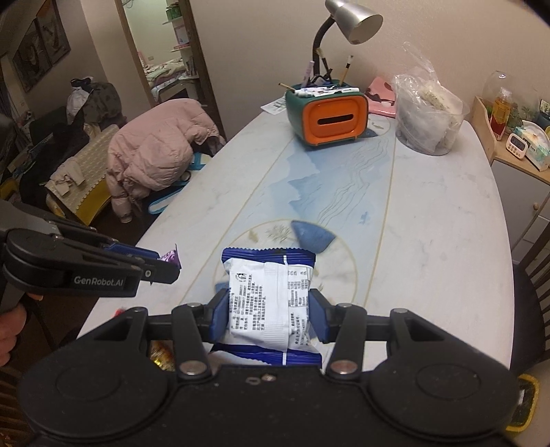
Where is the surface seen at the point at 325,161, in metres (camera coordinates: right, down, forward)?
(0.137, -0.184, 0.616)

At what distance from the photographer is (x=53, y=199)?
4.389 ft

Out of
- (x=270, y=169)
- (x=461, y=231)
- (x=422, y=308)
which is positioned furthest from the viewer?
(x=270, y=169)

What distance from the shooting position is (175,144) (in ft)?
3.20

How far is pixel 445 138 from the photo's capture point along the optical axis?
54.0 centimetres

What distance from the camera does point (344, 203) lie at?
0.52 meters

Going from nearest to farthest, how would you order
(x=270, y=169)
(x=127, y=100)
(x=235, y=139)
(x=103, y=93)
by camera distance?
(x=270, y=169), (x=235, y=139), (x=103, y=93), (x=127, y=100)

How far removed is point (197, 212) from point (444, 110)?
680 mm

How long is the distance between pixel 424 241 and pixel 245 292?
0.42 metres

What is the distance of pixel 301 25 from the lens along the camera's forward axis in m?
0.78

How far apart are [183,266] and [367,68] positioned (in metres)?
0.98

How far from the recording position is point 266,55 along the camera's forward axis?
951 mm

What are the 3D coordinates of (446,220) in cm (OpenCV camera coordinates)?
(37.3, -2.9, 44.8)

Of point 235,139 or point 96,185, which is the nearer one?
point 235,139

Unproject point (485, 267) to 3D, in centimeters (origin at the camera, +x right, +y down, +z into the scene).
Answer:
(41.8, 6.4, 36.4)

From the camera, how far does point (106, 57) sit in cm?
129.4

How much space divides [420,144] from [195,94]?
3.10 m

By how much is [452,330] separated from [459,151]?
0.56 m

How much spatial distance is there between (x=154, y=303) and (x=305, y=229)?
1.056 feet

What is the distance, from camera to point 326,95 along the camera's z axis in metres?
0.54

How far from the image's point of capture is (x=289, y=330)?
12.7 centimetres

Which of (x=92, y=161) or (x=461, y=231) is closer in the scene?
(x=461, y=231)

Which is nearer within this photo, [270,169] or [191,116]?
[270,169]
